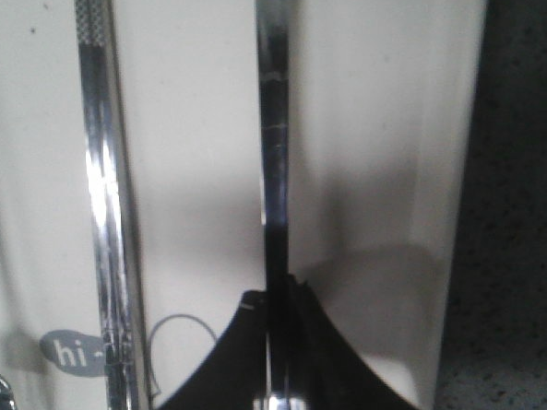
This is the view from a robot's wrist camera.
Which of the surface at <305, 394> or the surface at <277, 161> is the shorter distance from the camera? Answer in JSON. Answer: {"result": "surface at <305, 394>"}
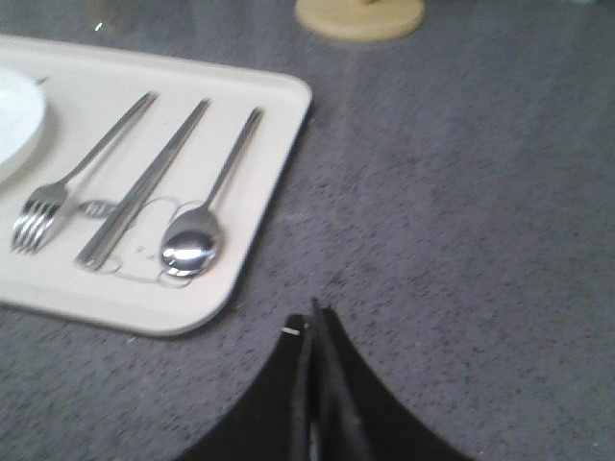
Which of the surface at <491, 58> or the surface at <529, 113> is the shorter distance from the camera? Answer in JSON. Answer: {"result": "surface at <529, 113>"}
